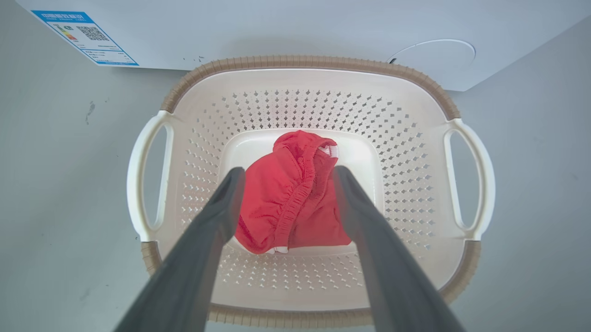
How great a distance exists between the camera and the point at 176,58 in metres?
0.33

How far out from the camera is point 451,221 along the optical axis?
21.8cm

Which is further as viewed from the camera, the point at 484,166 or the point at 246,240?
the point at 246,240

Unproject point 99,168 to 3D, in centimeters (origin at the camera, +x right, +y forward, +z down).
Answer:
(-30.9, 35.5, 1.4)

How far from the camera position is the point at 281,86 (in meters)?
0.27

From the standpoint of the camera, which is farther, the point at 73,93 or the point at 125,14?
the point at 73,93

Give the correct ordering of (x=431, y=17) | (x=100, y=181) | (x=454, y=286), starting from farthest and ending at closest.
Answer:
(x=100, y=181) → (x=431, y=17) → (x=454, y=286)

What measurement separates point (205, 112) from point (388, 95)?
217mm

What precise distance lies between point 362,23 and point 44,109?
52.4 cm

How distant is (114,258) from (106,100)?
258mm

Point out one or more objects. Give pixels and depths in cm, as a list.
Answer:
- crumpled red garment (288, 207): 26.3 cm
- basket (313, 62): 23.9 cm

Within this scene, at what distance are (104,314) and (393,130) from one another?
19.13 inches

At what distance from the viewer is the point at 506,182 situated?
370mm

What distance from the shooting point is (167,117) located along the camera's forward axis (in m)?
0.22

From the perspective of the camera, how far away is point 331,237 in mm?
298

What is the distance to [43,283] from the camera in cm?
32.1

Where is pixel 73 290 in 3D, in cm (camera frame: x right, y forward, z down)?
(-32.8, 32.2, 19.5)

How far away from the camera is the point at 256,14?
24.1 cm
